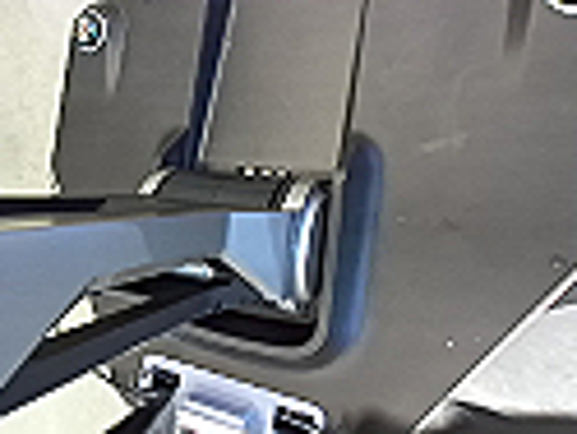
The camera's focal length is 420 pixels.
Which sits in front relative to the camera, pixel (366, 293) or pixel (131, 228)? Pixel (131, 228).
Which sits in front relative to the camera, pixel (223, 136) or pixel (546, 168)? Pixel (546, 168).
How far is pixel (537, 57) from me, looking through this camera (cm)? 36.8 cm.
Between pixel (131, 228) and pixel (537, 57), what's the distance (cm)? 36.2 cm.
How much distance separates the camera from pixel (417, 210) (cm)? 38.5 cm.
